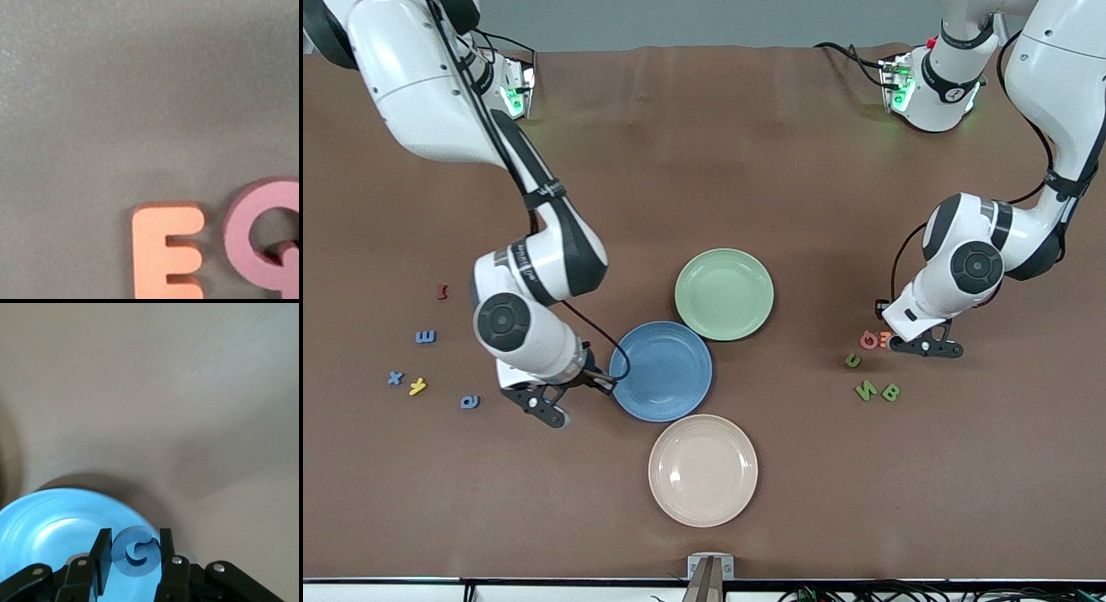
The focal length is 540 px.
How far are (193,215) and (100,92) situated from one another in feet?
0.145

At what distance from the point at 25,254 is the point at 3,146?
3.4 centimetres

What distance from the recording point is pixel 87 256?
0.539 feet

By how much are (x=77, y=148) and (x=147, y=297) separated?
4.8 centimetres

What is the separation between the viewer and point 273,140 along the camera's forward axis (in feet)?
0.523

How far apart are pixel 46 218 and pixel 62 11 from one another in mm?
60

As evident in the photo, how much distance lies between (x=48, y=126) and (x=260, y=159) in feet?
0.206

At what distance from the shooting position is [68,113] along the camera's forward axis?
15.8cm

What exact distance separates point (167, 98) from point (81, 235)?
48 millimetres

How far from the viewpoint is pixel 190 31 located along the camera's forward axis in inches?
6.10

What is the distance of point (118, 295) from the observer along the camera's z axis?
0.166 metres

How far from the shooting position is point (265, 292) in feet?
0.545

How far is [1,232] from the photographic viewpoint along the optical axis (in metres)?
0.163

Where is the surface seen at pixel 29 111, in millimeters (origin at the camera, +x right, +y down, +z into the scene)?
(-35, -11, 158)

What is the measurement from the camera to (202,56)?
156 millimetres

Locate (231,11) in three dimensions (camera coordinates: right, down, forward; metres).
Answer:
(0.022, -0.037, 0.154)

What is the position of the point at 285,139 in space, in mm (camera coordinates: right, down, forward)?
(39, -3, 159)

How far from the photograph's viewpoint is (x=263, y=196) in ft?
0.503
